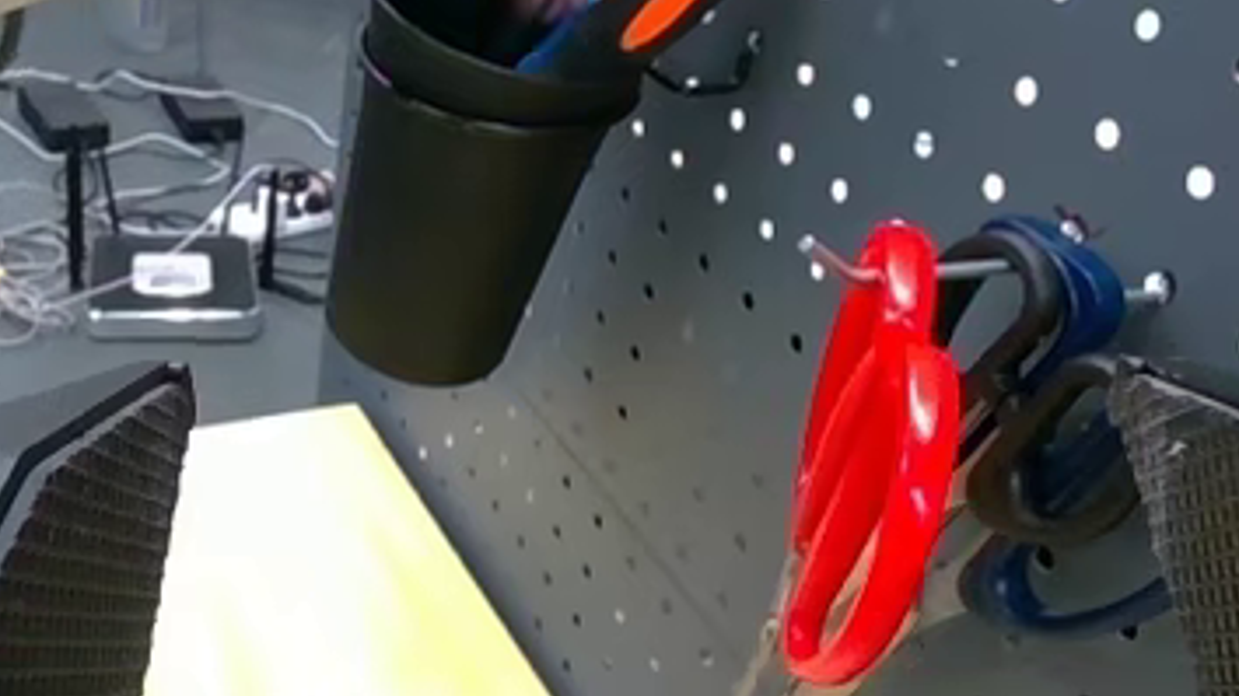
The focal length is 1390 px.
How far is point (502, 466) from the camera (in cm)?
55.7
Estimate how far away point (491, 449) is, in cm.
56.3
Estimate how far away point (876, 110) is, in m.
0.331
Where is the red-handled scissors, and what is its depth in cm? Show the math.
Pixel: (876, 452)
Edges: (832, 682), (922, 233)
Size in pixels = sqrt((922 - 832)^2 + (682 - 233)^2) = 458 px
True size ≈ 7.9 cm
Distance from the camera = focal length * true size / size in pixels = 1390 * 7.9 / 458 = 24.0 cm
